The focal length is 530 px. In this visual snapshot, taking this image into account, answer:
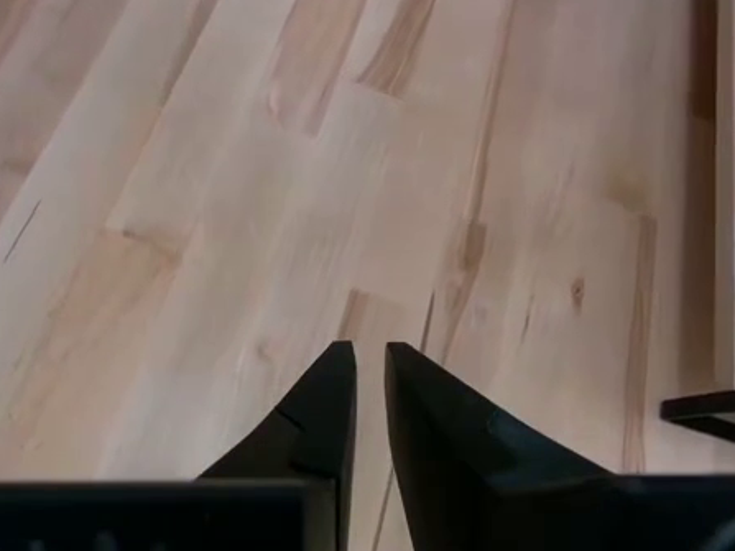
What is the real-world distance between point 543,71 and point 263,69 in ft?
0.619

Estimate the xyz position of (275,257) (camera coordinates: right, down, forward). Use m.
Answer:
(-0.049, -0.010, 0.282)

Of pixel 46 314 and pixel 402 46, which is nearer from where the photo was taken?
pixel 46 314

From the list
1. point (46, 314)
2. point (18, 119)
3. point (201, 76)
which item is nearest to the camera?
point (46, 314)

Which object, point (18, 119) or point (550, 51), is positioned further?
point (550, 51)

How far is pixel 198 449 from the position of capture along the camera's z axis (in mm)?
242

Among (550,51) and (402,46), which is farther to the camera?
(550,51)

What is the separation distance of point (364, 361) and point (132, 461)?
0.389ft

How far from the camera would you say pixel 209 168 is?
28.9 centimetres

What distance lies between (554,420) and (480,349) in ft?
0.175

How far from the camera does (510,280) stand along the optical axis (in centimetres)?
31.1

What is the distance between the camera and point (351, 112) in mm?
323

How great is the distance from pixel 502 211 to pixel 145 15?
24.3cm

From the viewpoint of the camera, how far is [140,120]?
28.8 cm

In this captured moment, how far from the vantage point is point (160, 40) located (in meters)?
0.308

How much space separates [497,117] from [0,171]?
0.287 metres

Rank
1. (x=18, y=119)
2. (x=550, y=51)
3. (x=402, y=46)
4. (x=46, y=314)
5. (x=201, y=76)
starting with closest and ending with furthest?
1. (x=46, y=314)
2. (x=18, y=119)
3. (x=201, y=76)
4. (x=402, y=46)
5. (x=550, y=51)

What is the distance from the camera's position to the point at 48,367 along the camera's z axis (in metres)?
0.237

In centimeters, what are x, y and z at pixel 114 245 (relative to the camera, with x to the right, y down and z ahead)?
(-12.8, -1.5, 26.2)

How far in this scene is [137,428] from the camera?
0.781ft

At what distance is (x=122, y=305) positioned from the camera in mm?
254

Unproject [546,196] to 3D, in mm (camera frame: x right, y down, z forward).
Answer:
(109, -48, 337)

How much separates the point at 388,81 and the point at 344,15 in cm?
5.5
